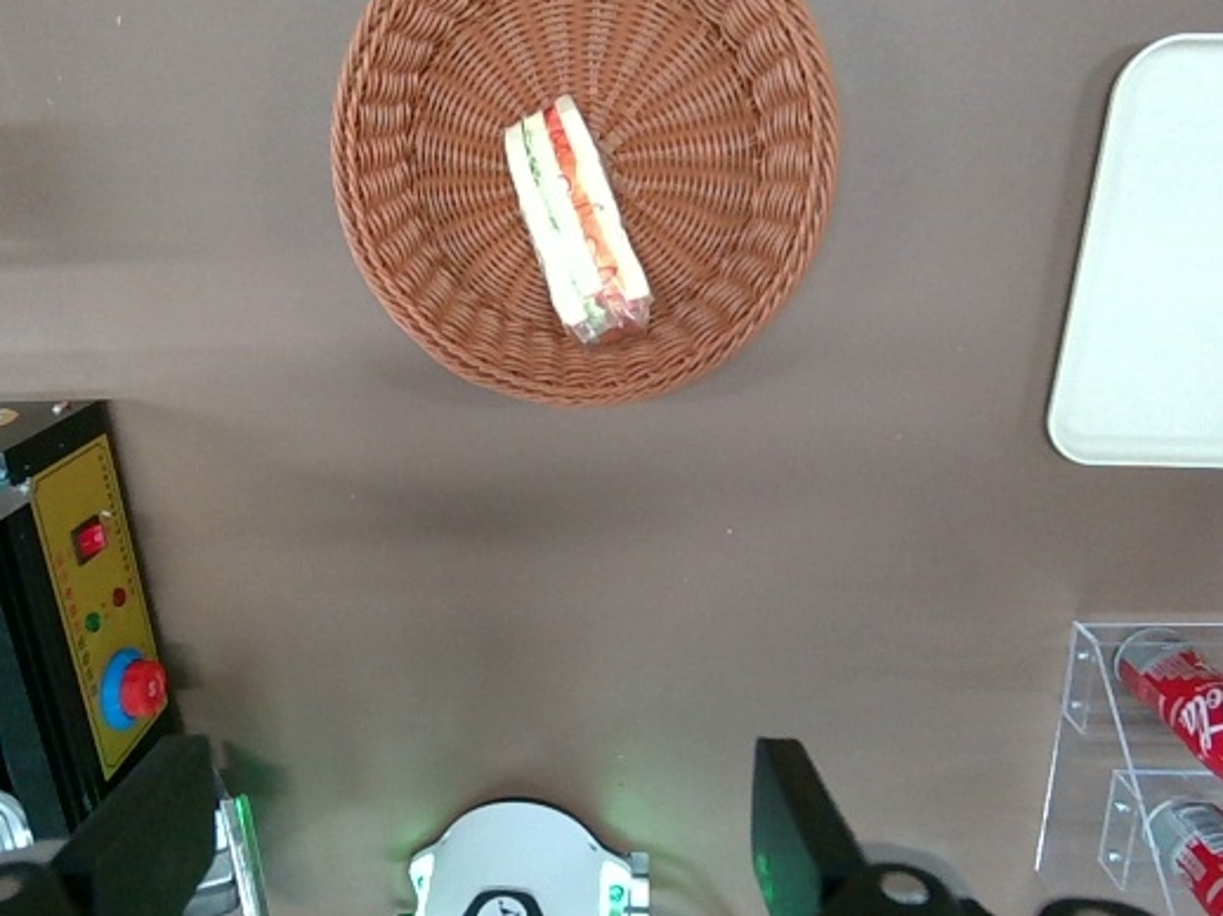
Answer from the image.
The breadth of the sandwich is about 0.051 m.
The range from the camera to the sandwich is 0.502 m.
